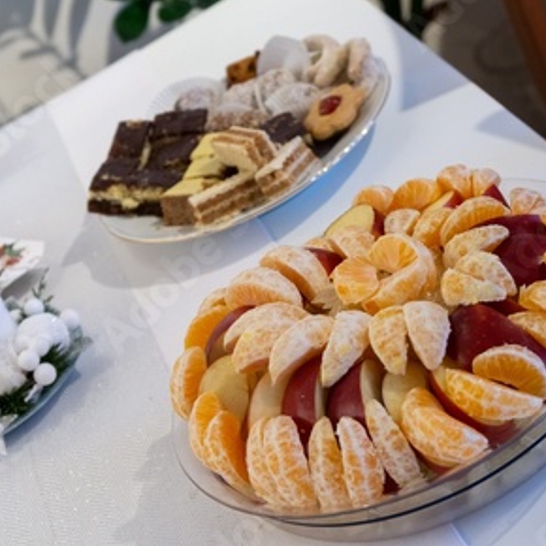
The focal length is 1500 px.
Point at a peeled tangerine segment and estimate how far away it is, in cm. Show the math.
Pixel: (488, 398)
Edge pixels: (443, 383), (535, 413)
Apparent size = √((535 − 443)² + (413 − 383)²) = 97 px
Actual size ≈ 5.1 cm
Depth = focal length × actual size / apparent size = 1500 × 5.1 / 97 = 78.9 cm
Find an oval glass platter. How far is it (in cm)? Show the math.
Pixel: (328, 160)
Edge pixels: (128, 240), (388, 93)
Apparent size = √((388 − 128)² + (240 − 93)²) = 299 px
Actual size ≈ 22.6 cm
Depth = focal length × actual size / apparent size = 1500 × 22.6 / 299 = 113.4 cm
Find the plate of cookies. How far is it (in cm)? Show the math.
Pixel: (238, 140)
Edge pixels: (91, 211), (385, 64)
Apparent size = √((385 − 91)² + (211 − 64)²) = 329 px
Actual size ≈ 25.3 cm
Depth = focal length × actual size / apparent size = 1500 × 25.3 / 329 = 115.3 cm
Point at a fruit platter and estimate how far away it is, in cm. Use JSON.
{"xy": [403, 356], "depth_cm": 81.1}
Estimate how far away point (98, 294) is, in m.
1.132
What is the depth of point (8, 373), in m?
1.023
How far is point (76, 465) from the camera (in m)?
0.993
